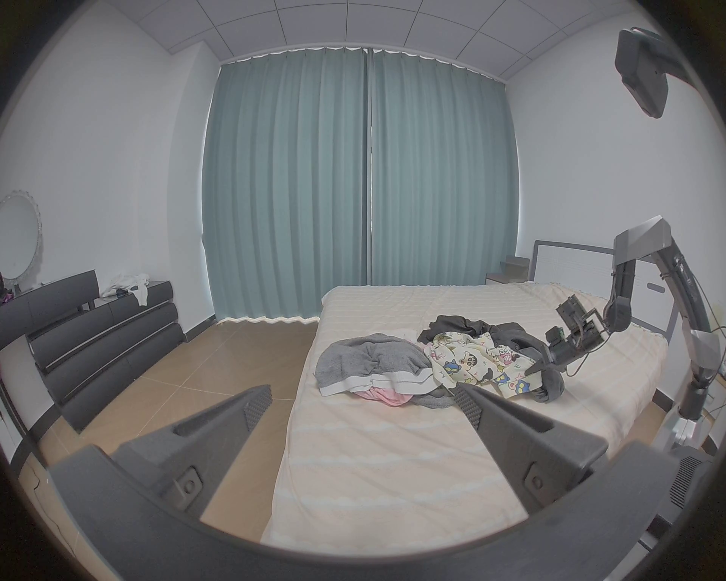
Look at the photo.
> If you measured from the camera, would point <262, 199> or point <306, 437> be closer?
point <306, 437>
> point <423, 188> or point <227, 342> nearer to camera
point <227, 342>
> Measure point <374, 171> to point <366, 233>, straight line. Give it in m. Number only.
0.57
> Report the point-to-point distance between point <227, 342> and point <262, 199>. Give it in m. Number only.
1.28
